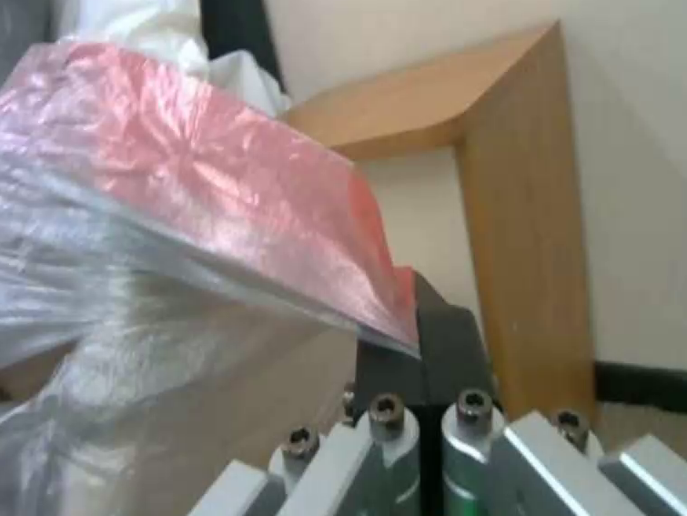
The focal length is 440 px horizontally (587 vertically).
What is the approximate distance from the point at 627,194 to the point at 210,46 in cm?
65.9

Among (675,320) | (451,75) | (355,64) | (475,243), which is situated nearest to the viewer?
(475,243)

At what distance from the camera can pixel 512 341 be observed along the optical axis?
0.375m

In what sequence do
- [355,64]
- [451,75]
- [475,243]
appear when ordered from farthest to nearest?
[355,64] → [451,75] → [475,243]

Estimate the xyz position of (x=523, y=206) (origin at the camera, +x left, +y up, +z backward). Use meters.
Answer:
(-0.167, 0.036, -0.399)

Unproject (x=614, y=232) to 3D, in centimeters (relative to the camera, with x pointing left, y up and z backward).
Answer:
(-36.6, 2.6, -57.1)

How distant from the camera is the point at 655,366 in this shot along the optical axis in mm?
603

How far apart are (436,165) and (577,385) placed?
1.258ft

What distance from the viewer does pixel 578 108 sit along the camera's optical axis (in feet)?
1.788

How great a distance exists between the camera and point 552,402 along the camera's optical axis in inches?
18.52

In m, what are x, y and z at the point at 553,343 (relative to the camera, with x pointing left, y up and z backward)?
(-0.234, -0.071, -0.477)

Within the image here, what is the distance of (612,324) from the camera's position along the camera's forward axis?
2.027ft

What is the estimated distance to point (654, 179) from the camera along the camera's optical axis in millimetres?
521

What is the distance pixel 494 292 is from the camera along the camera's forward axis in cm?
35.1

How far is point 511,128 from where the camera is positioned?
0.374 m

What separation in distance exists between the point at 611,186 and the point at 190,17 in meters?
0.631

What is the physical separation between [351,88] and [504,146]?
35.6cm

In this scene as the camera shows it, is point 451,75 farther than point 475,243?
Yes

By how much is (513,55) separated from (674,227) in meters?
0.302

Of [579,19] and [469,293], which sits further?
[579,19]

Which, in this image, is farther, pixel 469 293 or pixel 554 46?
pixel 554 46

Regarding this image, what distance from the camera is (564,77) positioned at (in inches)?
20.57

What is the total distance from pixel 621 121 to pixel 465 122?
0.341m
